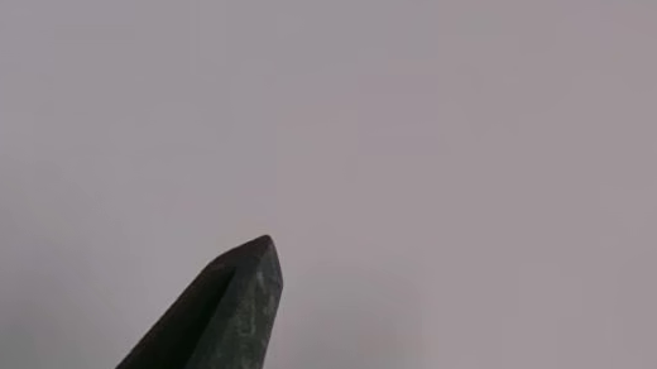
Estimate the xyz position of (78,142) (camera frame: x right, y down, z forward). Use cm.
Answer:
(-8.8, -1.4, 33.1)

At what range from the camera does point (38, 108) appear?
1.114 ft

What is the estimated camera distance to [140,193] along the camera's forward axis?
12.53 inches

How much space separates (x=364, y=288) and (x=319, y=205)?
0.04 m

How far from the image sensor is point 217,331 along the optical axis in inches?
4.02

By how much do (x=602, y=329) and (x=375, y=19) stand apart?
0.528 feet

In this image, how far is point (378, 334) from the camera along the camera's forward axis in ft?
0.93

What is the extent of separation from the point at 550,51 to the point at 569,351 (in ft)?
0.44

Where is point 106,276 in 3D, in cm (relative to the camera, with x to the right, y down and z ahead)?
(-7.4, 3.3, 30.2)

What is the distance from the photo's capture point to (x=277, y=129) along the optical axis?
32.9 centimetres

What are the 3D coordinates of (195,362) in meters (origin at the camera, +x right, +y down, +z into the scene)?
(-0.015, 0.020, 0.097)

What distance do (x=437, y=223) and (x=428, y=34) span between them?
0.09m

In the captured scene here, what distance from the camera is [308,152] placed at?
0.32m

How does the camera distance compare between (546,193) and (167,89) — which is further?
(167,89)

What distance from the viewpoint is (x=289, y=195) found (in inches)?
12.39

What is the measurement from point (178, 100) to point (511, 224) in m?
0.14

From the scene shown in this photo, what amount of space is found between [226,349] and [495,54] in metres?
0.26

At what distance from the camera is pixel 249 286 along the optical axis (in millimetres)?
114

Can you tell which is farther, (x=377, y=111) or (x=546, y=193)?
(x=377, y=111)

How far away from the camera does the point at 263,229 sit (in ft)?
1.01
